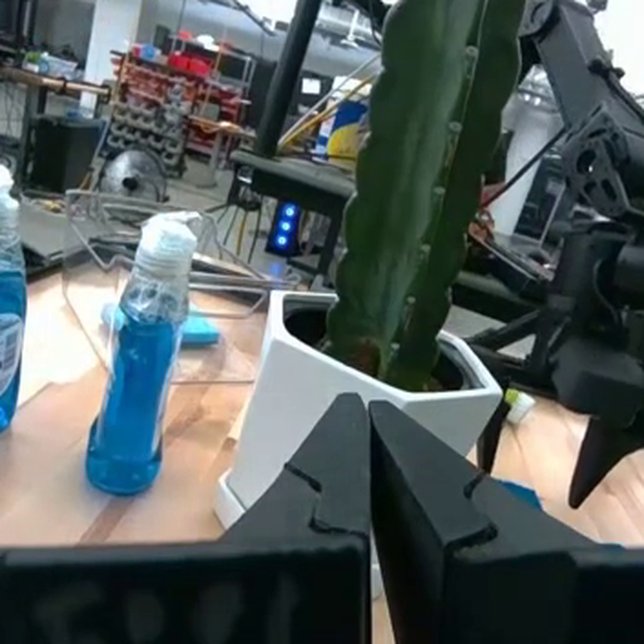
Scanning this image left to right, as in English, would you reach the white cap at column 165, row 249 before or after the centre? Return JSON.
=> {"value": "before"}
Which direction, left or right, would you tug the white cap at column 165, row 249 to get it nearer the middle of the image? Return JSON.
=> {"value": "right"}
